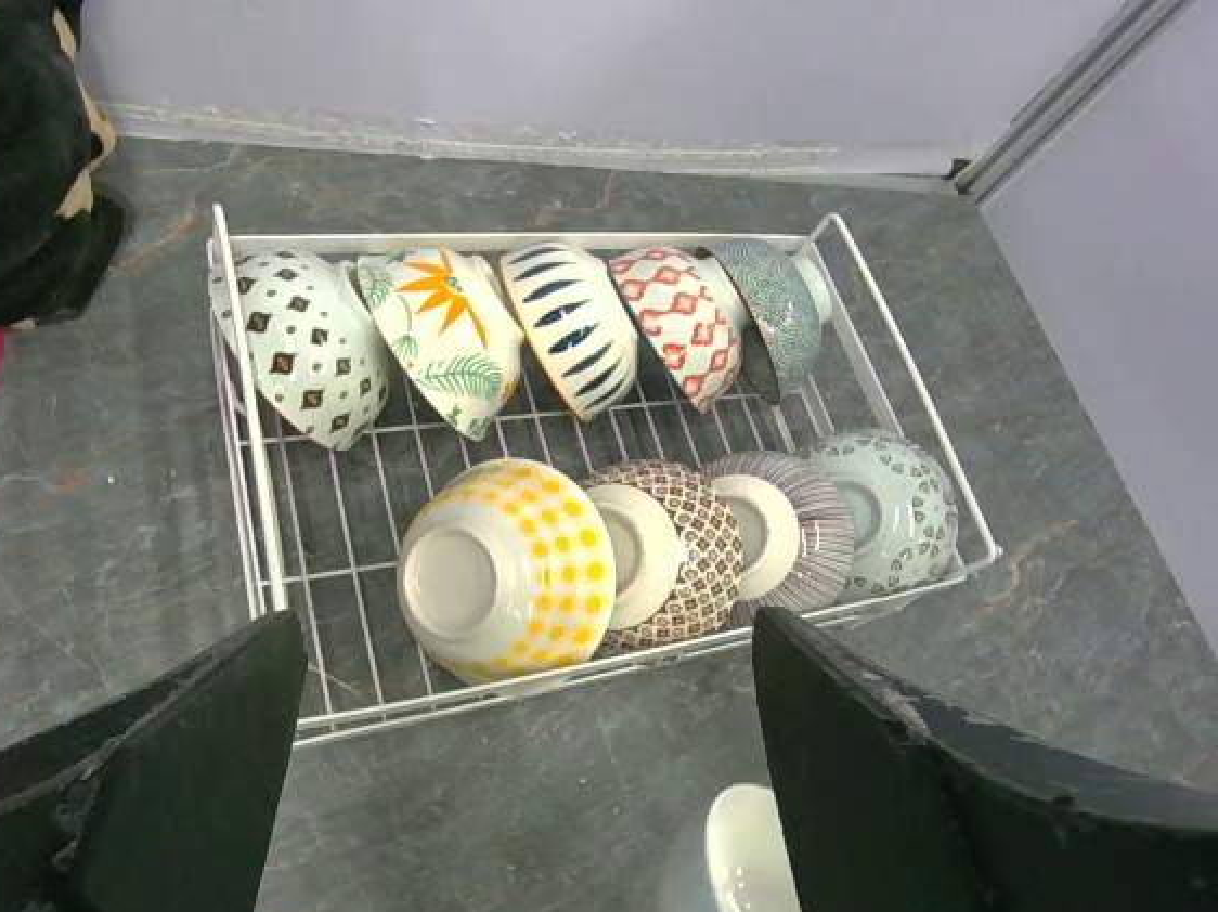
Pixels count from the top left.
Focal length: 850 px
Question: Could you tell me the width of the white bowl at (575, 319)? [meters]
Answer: Maybe 0.057 m.

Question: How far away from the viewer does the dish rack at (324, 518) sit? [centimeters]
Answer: The camera is 50.9 cm from the dish rack at (324, 518).

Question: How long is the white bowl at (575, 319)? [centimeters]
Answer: It comes to about 9.8 cm.

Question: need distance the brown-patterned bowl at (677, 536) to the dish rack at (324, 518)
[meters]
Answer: 0.218 m

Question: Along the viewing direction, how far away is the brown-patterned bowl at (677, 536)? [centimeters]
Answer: The camera is 41.7 cm from the brown-patterned bowl at (677, 536).

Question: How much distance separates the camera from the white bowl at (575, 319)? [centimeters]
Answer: The white bowl at (575, 319) sits about 46.1 cm away.

